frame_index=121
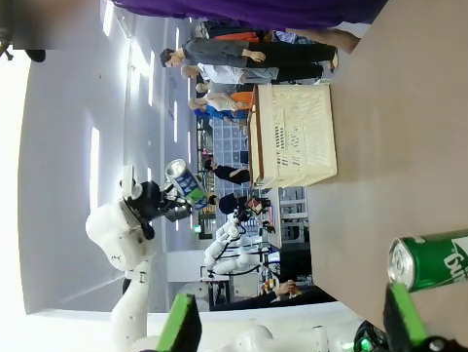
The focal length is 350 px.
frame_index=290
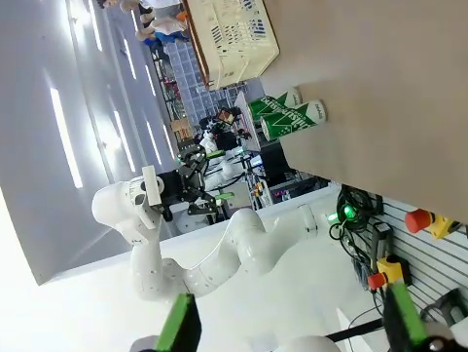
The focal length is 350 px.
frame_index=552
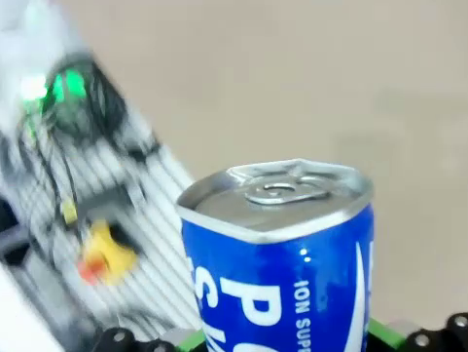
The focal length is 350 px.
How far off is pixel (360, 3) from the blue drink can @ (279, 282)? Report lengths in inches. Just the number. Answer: 9.7
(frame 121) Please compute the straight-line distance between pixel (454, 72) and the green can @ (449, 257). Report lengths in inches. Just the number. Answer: 10.2
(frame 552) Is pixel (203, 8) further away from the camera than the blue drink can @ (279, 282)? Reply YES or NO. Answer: YES
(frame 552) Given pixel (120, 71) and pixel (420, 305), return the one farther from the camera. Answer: pixel (120, 71)
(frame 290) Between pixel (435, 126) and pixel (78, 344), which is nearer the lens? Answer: pixel (435, 126)
